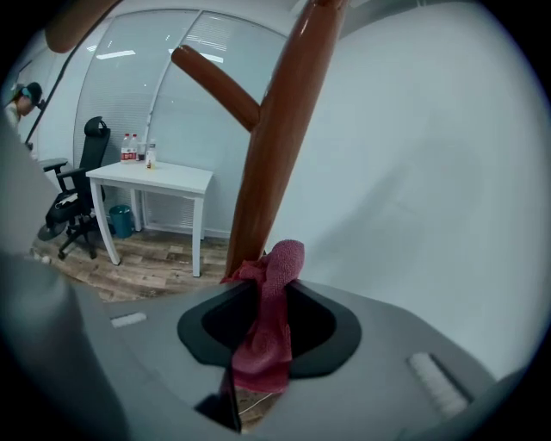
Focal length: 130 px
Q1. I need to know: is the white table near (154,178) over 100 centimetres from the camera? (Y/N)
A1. N.

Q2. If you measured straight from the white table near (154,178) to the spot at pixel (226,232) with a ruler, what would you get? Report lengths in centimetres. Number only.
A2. 106.6

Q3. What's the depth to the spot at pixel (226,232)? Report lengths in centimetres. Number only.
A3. 155.5

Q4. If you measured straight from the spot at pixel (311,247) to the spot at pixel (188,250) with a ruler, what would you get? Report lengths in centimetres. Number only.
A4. 118.3

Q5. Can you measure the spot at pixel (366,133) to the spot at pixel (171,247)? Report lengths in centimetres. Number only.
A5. 179.6

